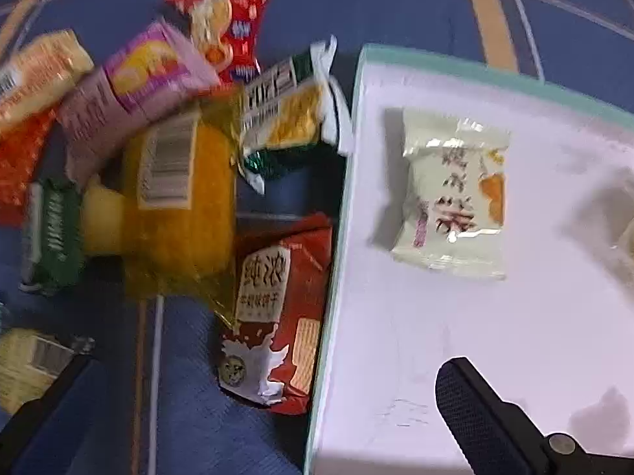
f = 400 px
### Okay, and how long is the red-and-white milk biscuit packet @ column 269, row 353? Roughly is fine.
That's around 7 cm.

